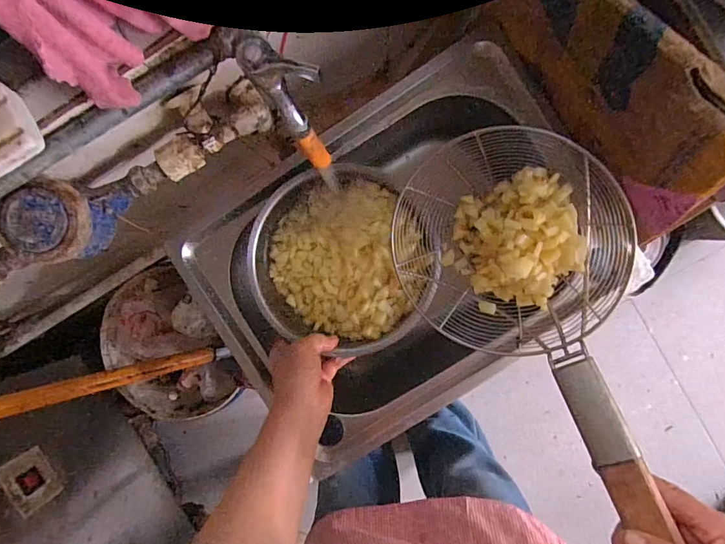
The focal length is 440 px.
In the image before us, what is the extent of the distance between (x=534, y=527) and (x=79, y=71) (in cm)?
73.7

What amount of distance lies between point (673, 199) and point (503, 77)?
8.93 inches

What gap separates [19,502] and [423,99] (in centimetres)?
77.5

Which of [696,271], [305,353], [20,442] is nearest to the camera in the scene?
[305,353]

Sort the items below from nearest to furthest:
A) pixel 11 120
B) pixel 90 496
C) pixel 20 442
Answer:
pixel 11 120 → pixel 20 442 → pixel 90 496

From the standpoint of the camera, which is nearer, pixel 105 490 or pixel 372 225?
pixel 372 225

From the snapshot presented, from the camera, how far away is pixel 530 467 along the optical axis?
1.177 meters

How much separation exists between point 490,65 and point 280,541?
0.522 meters

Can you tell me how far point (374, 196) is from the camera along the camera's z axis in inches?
20.81

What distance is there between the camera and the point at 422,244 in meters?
0.527

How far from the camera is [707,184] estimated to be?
0.337 meters

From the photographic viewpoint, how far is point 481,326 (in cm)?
46.8

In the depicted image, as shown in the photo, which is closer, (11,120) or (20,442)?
(11,120)

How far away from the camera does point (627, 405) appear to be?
3.975 ft

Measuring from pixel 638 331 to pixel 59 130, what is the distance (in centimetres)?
130.2

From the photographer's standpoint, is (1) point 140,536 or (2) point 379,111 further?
(1) point 140,536

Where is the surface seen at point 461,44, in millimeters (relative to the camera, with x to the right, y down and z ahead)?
(111, -254, 498)

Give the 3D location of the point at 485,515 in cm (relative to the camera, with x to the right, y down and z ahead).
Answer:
(17.3, 34.3, 62.8)

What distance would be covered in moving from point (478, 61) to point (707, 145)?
26.1 cm

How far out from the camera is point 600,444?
1.205 ft

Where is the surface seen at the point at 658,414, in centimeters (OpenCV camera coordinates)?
(78.2, 37.7, 119.5)

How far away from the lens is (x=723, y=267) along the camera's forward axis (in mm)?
1162

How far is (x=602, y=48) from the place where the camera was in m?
0.383
